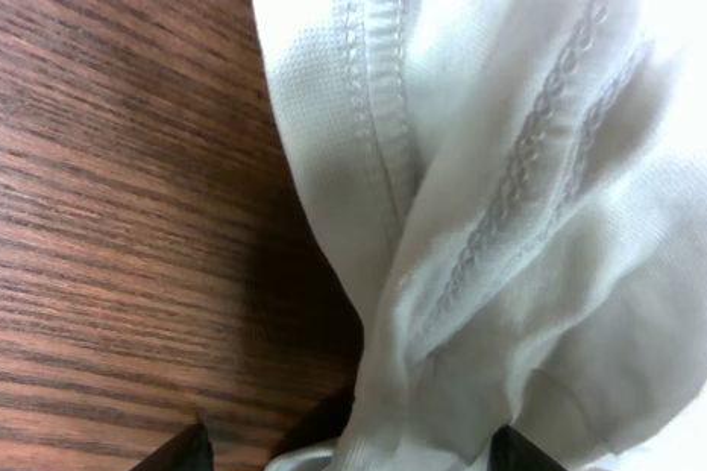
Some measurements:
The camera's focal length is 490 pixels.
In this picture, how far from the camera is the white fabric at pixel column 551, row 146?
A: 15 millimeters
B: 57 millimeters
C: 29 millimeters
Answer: B
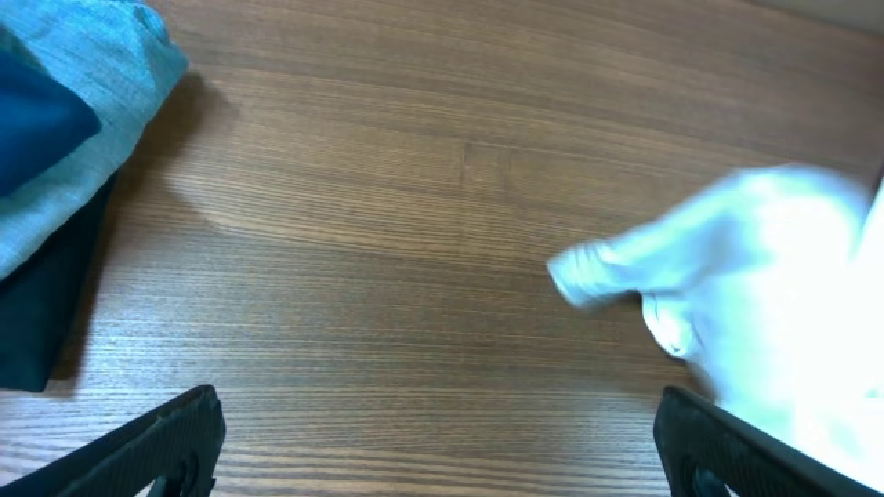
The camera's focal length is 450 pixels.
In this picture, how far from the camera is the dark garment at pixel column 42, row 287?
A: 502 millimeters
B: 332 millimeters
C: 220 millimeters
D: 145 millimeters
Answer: C
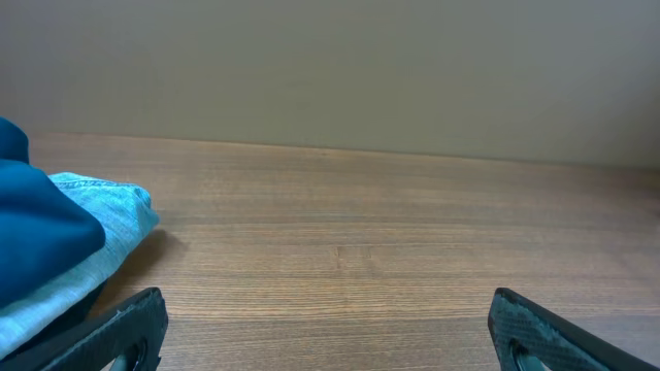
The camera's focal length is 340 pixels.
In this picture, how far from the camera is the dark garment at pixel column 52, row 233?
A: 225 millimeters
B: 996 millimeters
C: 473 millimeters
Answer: A
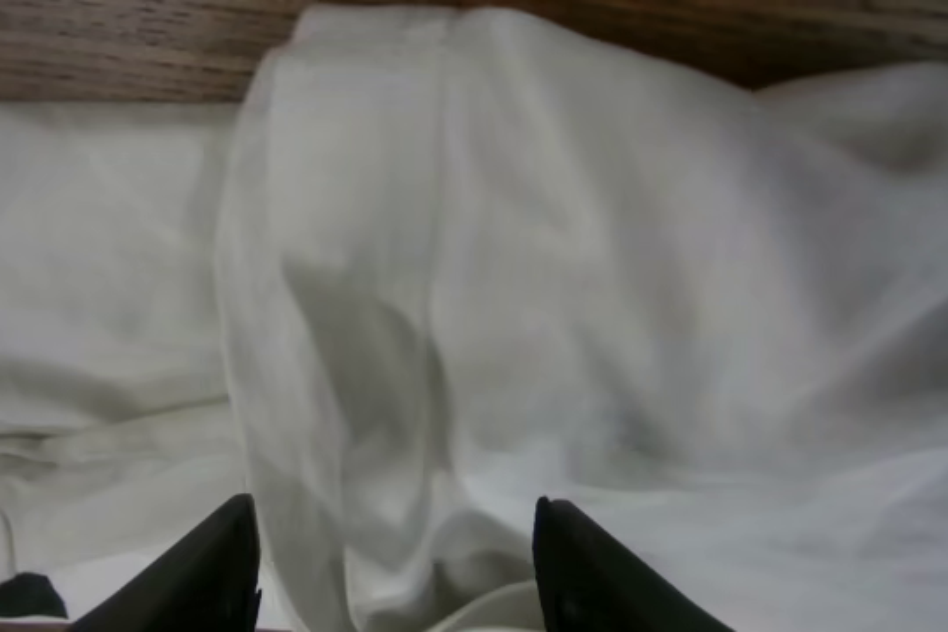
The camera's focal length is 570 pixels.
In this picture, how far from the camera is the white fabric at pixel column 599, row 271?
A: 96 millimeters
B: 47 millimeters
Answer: A
